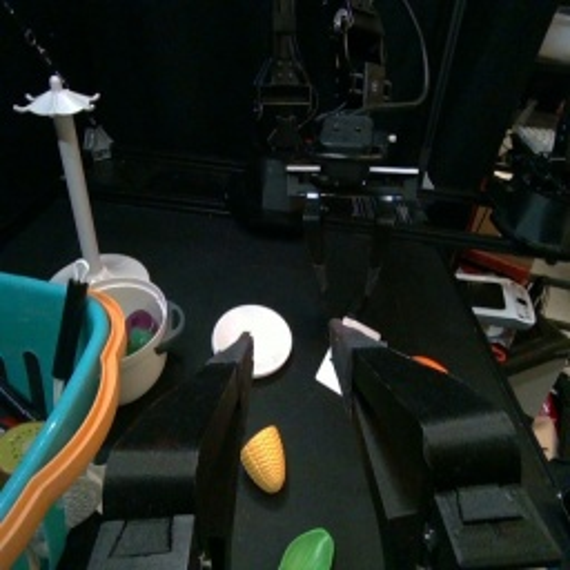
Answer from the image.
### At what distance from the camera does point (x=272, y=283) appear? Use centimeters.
55.0 centimeters

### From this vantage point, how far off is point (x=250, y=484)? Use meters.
0.339 meters

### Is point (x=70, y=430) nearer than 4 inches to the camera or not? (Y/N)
N

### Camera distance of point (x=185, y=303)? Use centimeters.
50.7 centimeters

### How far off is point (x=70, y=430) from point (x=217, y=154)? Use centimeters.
72.9 centimeters

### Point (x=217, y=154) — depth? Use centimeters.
87.0 centimeters

